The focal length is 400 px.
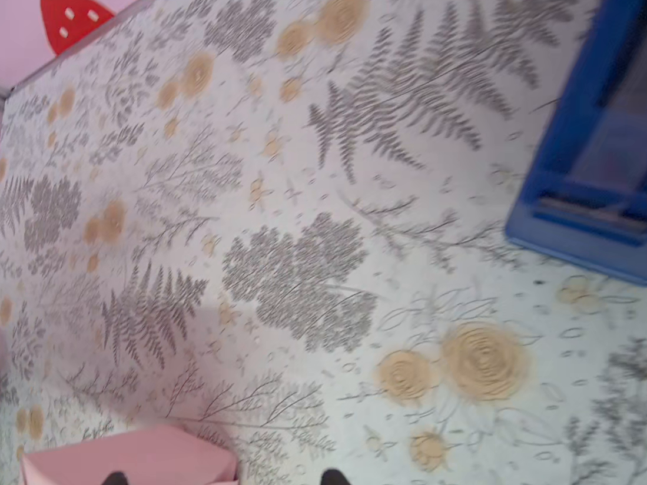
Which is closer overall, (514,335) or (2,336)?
(514,335)

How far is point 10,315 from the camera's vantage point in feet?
1.601

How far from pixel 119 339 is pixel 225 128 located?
0.225 m

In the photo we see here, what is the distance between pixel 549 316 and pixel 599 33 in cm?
11.7

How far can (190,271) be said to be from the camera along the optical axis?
34.0cm

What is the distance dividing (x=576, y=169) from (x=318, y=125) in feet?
0.565

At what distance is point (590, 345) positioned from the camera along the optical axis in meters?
0.219

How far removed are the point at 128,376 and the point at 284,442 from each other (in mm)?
184

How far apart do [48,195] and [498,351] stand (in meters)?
0.543

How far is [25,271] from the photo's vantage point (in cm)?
48.5

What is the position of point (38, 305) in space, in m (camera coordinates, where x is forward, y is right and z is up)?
(0.453, -0.379, -0.078)

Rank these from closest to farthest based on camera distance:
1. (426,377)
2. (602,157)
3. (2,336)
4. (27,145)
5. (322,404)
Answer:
1. (602,157)
2. (426,377)
3. (322,404)
4. (2,336)
5. (27,145)

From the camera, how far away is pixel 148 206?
381 millimetres

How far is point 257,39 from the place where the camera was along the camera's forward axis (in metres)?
0.348

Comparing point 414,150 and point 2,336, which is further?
point 2,336

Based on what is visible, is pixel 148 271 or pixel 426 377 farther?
pixel 148 271

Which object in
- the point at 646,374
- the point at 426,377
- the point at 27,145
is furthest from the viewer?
the point at 27,145

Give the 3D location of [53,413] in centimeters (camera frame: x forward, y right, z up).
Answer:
(40.1, -32.0, -19.1)

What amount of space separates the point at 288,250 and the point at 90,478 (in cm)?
19.0

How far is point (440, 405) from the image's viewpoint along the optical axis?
23.9cm

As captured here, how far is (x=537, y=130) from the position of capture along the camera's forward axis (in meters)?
0.246

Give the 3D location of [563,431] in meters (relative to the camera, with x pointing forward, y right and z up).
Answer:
(0.217, 0.109, -0.085)

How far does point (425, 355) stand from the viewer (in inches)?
9.74
